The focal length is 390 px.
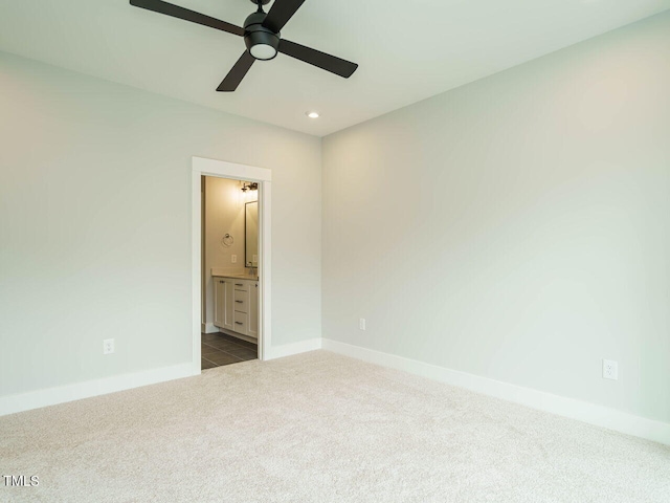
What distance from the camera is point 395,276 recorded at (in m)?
3.79

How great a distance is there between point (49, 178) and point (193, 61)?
4.48ft

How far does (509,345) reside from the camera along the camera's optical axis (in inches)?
116

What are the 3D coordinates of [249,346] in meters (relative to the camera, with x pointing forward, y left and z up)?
(4.76, 1.05, -1.16)

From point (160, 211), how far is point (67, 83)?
1.14 metres

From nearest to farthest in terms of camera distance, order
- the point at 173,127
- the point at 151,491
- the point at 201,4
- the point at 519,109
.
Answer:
1. the point at 151,491
2. the point at 201,4
3. the point at 519,109
4. the point at 173,127

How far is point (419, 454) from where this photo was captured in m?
2.16

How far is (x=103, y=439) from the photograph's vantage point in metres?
2.31

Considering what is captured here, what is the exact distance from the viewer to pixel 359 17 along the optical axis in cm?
231

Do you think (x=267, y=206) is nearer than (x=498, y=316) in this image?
No

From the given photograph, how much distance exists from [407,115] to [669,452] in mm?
3084

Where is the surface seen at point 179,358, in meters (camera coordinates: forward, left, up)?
(3.50, 1.40, -0.97)

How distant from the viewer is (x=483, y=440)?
232 cm

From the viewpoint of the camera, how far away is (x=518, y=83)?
290 centimetres

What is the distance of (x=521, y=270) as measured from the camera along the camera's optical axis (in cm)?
289

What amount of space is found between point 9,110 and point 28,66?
357 millimetres

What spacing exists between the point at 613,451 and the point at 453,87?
2800 millimetres

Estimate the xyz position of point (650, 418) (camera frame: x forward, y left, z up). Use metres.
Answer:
(2.33, -1.90, -1.00)

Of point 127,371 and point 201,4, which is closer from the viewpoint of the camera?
point 201,4

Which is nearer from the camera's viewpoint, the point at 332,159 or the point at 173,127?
the point at 173,127

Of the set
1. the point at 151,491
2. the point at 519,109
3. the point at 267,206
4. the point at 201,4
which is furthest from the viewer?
the point at 267,206

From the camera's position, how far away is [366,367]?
3.81 meters

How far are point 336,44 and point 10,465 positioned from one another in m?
3.08
